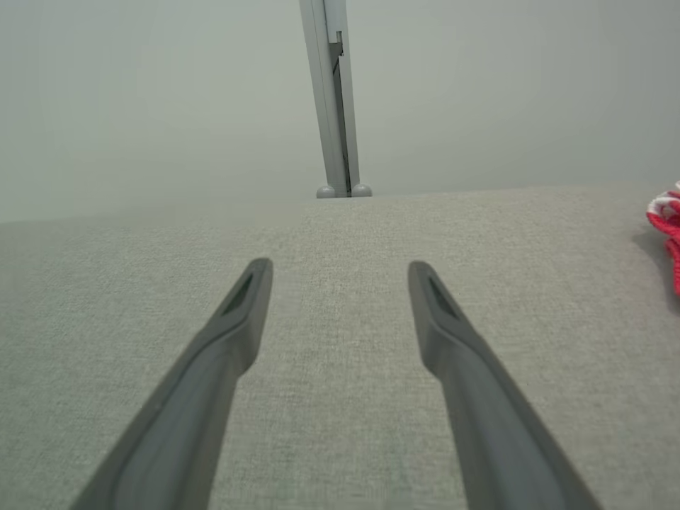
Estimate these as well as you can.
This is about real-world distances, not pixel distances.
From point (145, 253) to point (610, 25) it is 66.3 centimeters.
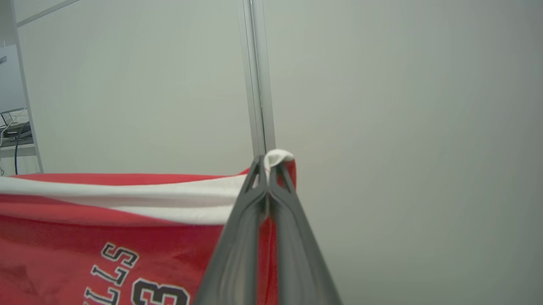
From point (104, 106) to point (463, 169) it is 109.5 centimeters.
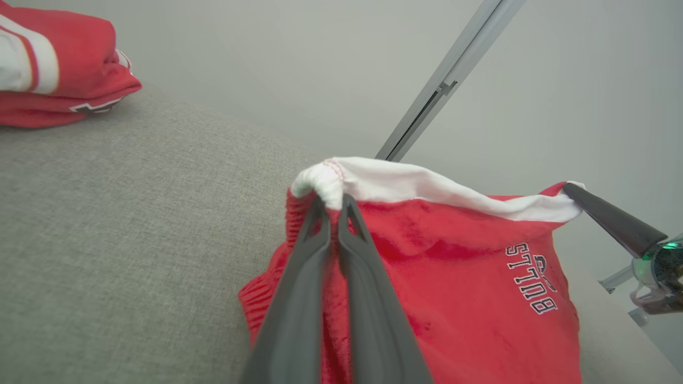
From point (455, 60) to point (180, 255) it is 59.5 centimeters.
